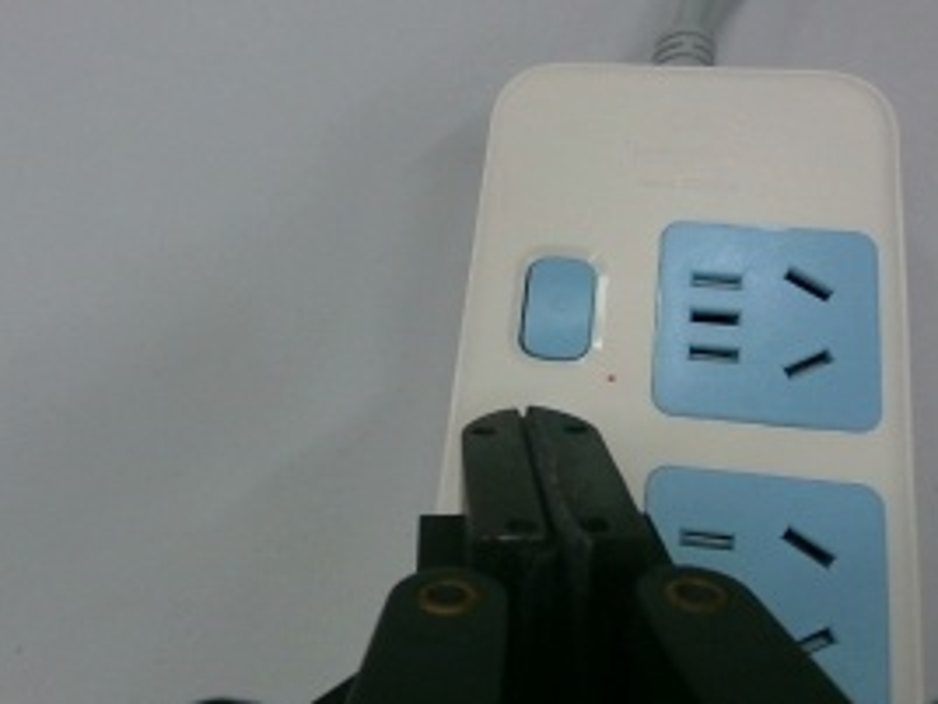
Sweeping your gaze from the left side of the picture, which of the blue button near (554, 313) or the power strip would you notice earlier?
The blue button

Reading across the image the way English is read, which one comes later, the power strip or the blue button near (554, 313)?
The power strip

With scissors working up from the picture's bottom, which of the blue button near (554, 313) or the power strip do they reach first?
The blue button

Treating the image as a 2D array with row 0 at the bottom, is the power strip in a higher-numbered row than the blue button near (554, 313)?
Yes

